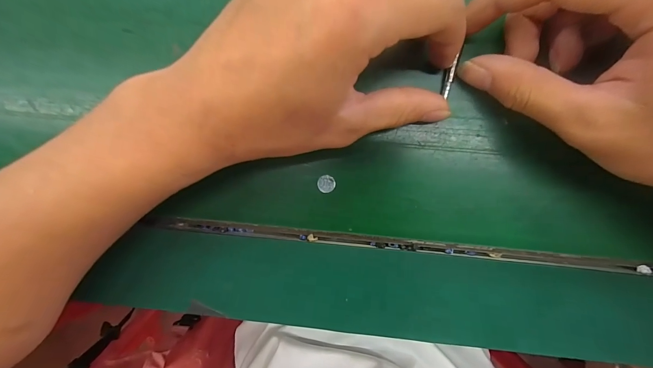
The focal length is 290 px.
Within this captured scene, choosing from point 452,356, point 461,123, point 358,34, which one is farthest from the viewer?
point 452,356

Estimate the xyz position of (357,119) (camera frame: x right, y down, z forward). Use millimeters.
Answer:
(13, -28, 124)

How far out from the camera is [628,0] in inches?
3.71

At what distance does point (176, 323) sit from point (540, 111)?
660 millimetres

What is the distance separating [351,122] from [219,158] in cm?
5.7

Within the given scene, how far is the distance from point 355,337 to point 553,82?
0.270 meters

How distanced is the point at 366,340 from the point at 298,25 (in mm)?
289

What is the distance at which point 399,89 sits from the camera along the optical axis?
135mm

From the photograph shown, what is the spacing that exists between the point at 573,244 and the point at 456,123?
13.1 cm

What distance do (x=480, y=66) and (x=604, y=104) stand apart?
0.050m

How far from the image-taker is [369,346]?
28.2 cm

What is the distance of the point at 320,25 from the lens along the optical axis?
0.089m

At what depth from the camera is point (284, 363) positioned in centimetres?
28.0

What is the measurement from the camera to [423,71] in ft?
0.516

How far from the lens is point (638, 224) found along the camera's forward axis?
0.538 ft

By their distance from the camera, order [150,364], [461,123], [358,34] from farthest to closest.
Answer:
[150,364] → [461,123] → [358,34]

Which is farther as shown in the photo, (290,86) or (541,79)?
(541,79)

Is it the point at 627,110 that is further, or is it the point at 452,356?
the point at 452,356

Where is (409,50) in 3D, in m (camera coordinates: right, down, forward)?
(0.044, -0.070, 0.152)

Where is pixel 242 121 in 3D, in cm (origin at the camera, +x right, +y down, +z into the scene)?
(-3.1, -2.3, 10.7)

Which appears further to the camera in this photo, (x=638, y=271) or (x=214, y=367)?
(x=214, y=367)

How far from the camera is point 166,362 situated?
0.484 metres

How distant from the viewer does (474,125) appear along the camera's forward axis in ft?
0.503
